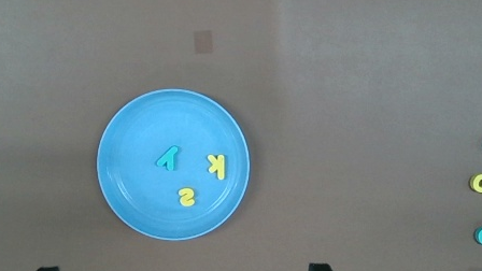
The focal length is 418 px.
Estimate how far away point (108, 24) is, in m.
0.56
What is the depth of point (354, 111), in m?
0.56
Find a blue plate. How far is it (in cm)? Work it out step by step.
Position in the image: (129, 192)
Opposite edges: (97, 164), (250, 164)
Span in pixels = 250 - 97 = 153 px
Physical span ≈ 20.0 cm
Distance = focal length × physical span / span in pixels = 418 × 20.0 / 153 = 54.6 cm
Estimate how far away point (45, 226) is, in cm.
57.4
